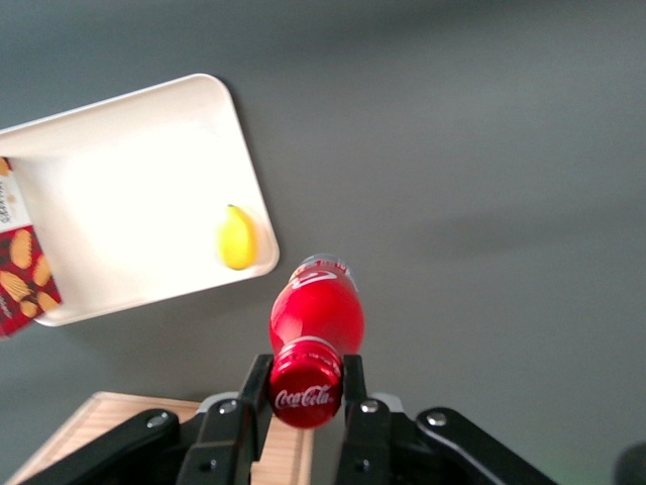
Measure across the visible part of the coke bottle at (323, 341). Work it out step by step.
True size ≈ 4.2 cm
Edge pixels: (271, 341), (360, 341)
Size in pixels = 360 - 271 = 89 px
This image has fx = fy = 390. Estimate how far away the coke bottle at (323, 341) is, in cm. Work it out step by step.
Distance from the camera = focal length * true size / size in pixels = 390 * 4.2 / 89 = 18.4 cm
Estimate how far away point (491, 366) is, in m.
0.572
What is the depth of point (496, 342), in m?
0.561
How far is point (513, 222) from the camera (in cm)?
51.4
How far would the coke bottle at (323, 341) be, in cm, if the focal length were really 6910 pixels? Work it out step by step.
Distance from the camera = focal length * true size / size in pixels = 6910 * 4.2 / 89 = 326.1 cm
